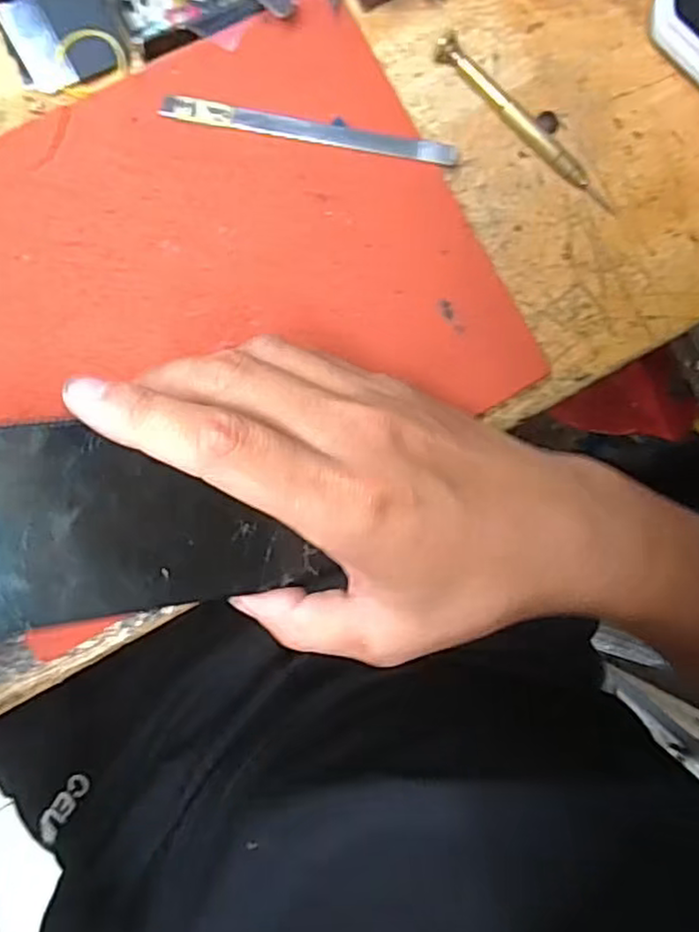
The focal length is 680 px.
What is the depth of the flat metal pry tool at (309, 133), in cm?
30.1
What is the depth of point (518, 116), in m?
0.309
